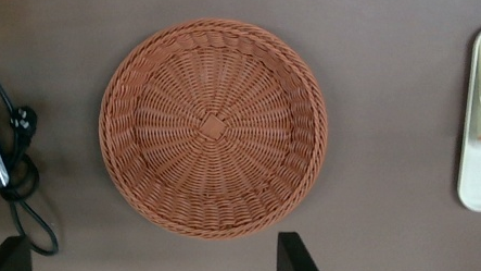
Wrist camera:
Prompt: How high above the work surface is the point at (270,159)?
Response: 1.6 centimetres

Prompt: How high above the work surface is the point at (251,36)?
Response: 5.7 centimetres

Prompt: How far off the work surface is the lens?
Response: 58.0 centimetres

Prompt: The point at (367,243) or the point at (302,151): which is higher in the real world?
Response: The point at (302,151)

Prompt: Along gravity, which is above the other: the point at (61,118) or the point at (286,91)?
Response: The point at (286,91)

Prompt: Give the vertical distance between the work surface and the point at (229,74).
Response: 1.5 centimetres

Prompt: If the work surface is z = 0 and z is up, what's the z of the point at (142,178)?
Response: 2.9 centimetres

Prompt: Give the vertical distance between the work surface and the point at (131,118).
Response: 1.9 centimetres

